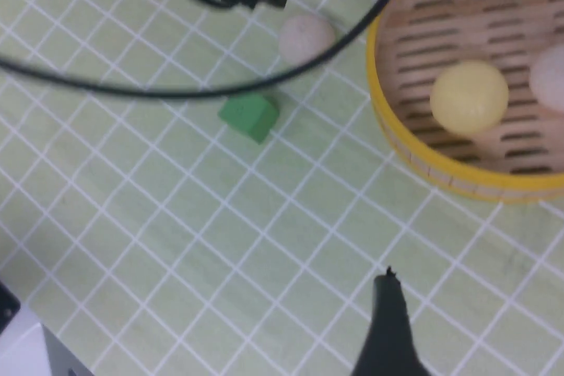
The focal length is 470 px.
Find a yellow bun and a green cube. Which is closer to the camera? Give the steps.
Yellow bun: pixel (471, 92), depth ~ 34.2 cm
Green cube: pixel (248, 113), depth ~ 40.7 cm
Depths: 34.2 < 40.7
Closer to the camera: yellow bun
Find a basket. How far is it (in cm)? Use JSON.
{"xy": [548, 153], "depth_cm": 35.4}
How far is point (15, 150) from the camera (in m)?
0.50
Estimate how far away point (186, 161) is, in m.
0.45
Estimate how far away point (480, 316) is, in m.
0.37
